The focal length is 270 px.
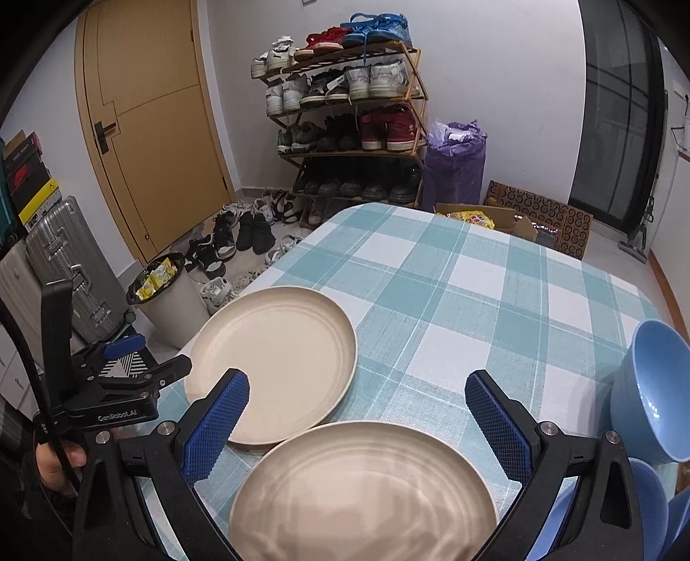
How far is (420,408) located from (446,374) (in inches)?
1.84

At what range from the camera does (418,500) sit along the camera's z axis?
160mm

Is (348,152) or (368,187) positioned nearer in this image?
(348,152)

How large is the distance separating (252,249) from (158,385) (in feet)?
4.068

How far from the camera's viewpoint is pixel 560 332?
0.265 metres

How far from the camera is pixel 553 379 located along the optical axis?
0.735ft

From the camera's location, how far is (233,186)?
5.912ft

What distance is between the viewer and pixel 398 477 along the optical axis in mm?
177

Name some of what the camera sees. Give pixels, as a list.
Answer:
- light blue plastic bowl (651, 389)

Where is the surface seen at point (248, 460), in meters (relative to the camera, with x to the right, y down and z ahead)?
(-0.103, 0.151, 0.199)

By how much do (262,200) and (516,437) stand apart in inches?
62.90

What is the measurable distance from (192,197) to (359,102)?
1431mm

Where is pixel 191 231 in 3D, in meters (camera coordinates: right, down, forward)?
(-1.218, -0.493, 1.617)

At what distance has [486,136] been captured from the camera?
712 mm

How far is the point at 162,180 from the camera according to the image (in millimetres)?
1280

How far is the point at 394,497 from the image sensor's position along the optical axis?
0.543 ft

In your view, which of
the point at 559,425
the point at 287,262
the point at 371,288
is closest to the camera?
the point at 559,425

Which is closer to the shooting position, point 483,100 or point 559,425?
point 559,425
